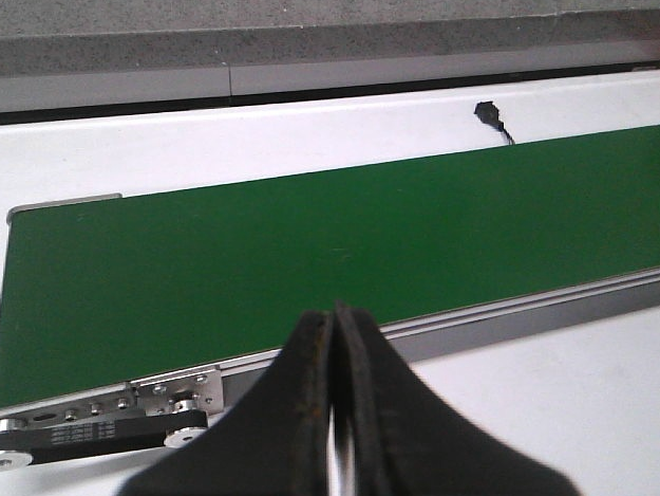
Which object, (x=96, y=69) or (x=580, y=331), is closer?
(x=580, y=331)

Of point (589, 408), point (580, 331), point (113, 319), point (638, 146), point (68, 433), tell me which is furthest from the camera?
point (638, 146)

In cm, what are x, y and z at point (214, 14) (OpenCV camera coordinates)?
(-11.5, -23.3, 51.0)

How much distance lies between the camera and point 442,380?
402 mm

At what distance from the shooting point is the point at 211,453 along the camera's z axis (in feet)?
0.214

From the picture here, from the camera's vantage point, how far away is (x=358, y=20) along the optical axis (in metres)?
0.527

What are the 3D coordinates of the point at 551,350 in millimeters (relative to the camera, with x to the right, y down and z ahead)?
(179, 82, 425)

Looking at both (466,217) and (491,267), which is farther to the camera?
(466,217)

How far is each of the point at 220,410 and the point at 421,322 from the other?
0.151 meters

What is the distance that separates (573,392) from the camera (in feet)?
1.324

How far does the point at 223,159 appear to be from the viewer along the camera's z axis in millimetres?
525

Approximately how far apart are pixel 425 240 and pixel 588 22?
39.5 cm

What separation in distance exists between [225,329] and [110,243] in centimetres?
10.9

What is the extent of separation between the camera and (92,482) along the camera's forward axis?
1.118 ft

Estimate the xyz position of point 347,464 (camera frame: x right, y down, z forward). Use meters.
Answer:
(0.003, 0.041, 0.100)

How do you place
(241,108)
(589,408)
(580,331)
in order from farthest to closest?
(241,108) > (580,331) > (589,408)

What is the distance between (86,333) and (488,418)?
0.283 m

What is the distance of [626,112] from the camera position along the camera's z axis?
630 millimetres

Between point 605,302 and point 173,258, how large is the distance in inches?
13.09

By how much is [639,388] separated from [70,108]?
0.586 meters

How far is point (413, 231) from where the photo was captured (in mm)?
398

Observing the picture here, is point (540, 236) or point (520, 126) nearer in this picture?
point (540, 236)

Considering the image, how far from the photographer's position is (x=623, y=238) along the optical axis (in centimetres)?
40.9
